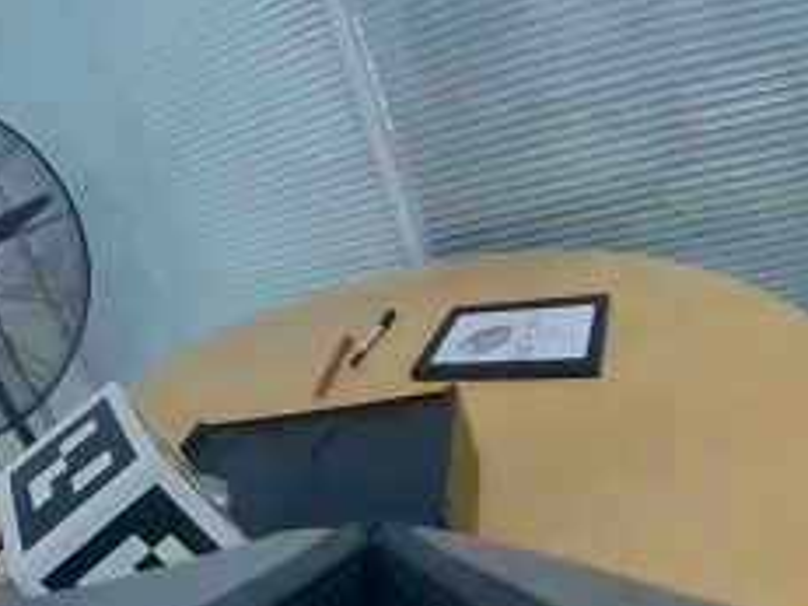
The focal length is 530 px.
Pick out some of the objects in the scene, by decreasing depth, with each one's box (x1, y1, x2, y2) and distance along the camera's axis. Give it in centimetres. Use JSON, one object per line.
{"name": "black box", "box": [182, 389, 479, 536], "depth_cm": 35.4}
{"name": "white marker cube", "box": [0, 385, 241, 595], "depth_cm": 15.0}

